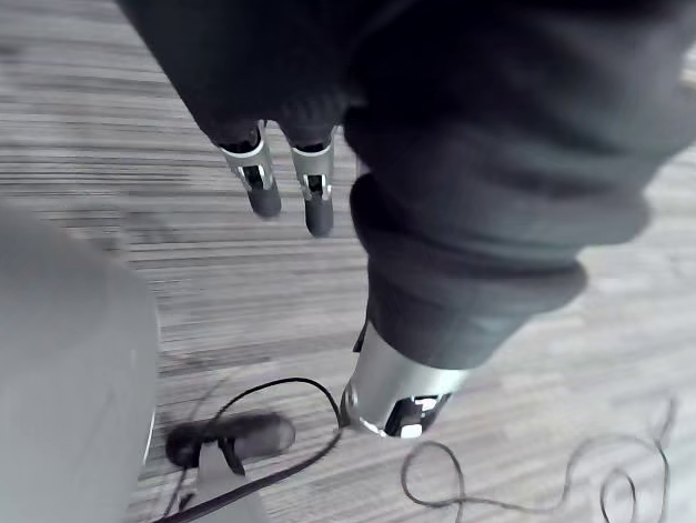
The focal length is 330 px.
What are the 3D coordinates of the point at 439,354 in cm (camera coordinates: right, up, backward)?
(2.4, -2.4, -8.6)

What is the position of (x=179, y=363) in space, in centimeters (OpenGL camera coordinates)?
(-23.4, -14.3, -47.4)

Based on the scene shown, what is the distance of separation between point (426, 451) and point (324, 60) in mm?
655

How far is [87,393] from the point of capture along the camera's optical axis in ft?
0.382

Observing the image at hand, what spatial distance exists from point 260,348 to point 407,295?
0.469m

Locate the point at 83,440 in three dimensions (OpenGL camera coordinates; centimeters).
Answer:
(-8.6, -5.9, -11.2)

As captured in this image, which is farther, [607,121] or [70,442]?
[70,442]

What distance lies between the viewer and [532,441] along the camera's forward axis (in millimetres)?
643

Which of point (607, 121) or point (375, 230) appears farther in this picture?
point (375, 230)

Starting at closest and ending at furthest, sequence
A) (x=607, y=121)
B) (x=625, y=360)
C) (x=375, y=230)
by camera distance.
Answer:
(x=607, y=121) → (x=375, y=230) → (x=625, y=360)

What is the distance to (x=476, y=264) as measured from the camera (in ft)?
0.218

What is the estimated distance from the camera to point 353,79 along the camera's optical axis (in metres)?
0.063

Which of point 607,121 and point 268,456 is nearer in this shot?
point 607,121

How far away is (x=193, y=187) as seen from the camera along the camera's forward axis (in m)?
0.474

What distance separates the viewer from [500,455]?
0.624 metres

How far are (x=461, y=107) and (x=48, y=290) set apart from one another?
138 mm

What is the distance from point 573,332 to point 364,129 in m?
0.780

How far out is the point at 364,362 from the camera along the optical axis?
0.346ft

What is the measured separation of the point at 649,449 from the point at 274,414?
86.7 cm

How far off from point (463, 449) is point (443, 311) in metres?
0.654

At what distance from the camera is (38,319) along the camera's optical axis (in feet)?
0.343

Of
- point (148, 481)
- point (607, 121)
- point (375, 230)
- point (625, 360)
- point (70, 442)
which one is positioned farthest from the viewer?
point (625, 360)

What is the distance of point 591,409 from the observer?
68.6 centimetres
